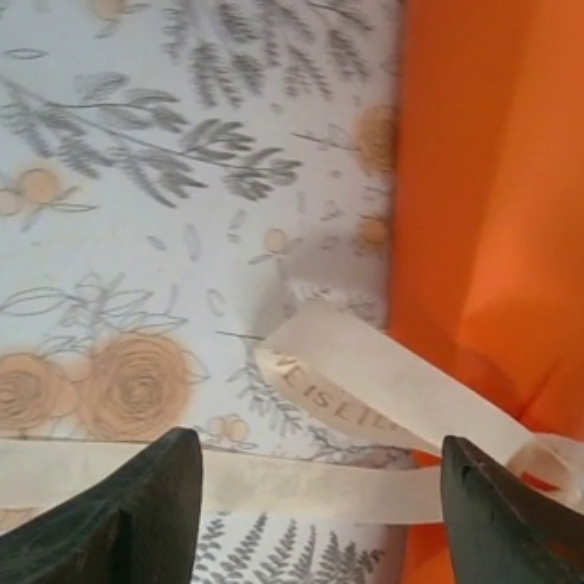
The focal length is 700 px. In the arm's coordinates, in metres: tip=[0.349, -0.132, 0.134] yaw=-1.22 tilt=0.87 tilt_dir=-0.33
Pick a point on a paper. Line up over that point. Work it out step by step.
Paper: pixel (554, 158)
Spot straight below the gripper: (114, 347)
Error right in the image ≈ 0.130 m
Error up in the image ≈ 0.063 m
Image right, in the arm's axes = (cos(yaw), sin(yaw)) = (cos(-1.22), sin(-1.22)) = (0.344, -0.939)
Image up, in the arm's axes = (-sin(yaw), cos(yaw)) = (0.939, 0.344)
Move = error right × image right + error up × image up = 0.130 × (0.344, -0.939) + 0.063 × (0.939, 0.344) = (0.104, -0.100) m
Target = tip + move = (0.349, -0.132) + (0.104, -0.100) = (0.453, -0.232) m
Distance to move = √(0.104² + (-0.100)²) = 0.144 m
Lined up before moving (within 0.02 m)? 0.144 ≥ 0.02, so no
